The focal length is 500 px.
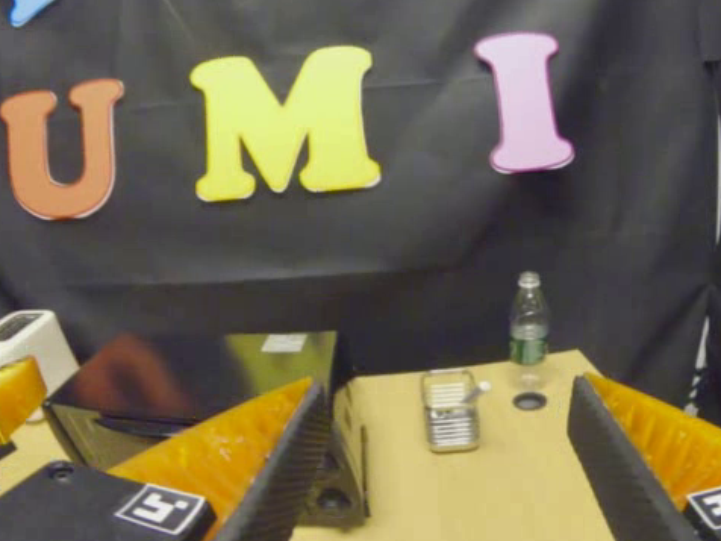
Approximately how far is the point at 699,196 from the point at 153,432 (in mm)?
1119

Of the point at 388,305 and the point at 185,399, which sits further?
the point at 388,305

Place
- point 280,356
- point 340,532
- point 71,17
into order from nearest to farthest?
point 340,532, point 280,356, point 71,17

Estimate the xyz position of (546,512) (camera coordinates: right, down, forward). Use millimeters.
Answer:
(195, 331, 469)

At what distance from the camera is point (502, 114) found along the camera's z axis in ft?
2.773

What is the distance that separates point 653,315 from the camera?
0.962 meters

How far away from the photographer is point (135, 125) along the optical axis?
2.796 ft

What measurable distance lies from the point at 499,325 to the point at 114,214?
2.721 feet

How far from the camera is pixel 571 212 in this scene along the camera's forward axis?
0.904 metres

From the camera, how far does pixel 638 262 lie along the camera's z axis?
0.926 meters

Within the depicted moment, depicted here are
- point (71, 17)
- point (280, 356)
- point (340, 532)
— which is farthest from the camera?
point (71, 17)

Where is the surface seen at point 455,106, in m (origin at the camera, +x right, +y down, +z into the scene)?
(0.175, -0.349, 0.851)

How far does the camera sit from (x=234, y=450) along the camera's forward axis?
11.3 cm

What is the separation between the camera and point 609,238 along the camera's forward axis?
36.18 inches

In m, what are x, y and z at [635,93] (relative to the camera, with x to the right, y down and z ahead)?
(0.575, -0.413, 0.833)

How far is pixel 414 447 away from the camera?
0.636 m

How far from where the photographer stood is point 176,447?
112 mm

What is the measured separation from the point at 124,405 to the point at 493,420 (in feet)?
1.632

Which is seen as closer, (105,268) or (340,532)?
(340,532)

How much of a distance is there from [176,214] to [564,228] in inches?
30.70

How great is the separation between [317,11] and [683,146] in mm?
845

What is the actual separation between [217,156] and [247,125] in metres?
0.091

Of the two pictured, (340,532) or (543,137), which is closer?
(340,532)
